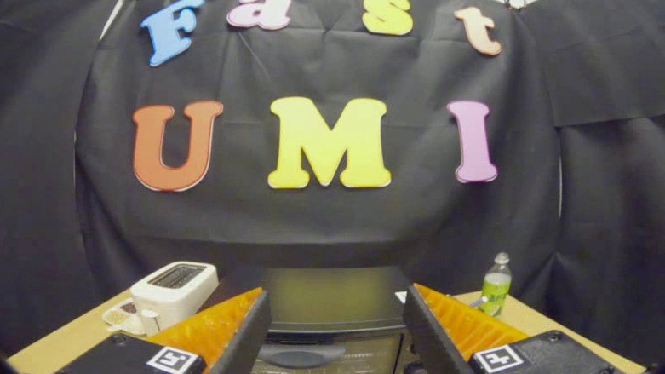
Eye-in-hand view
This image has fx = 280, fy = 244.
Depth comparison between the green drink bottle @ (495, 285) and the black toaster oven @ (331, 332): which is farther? The green drink bottle
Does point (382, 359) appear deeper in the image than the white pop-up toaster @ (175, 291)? No
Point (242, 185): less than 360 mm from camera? No
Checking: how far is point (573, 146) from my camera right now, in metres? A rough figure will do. About 0.75 m
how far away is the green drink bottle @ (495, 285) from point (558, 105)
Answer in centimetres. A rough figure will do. About 92 cm
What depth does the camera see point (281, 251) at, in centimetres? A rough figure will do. About 73 cm
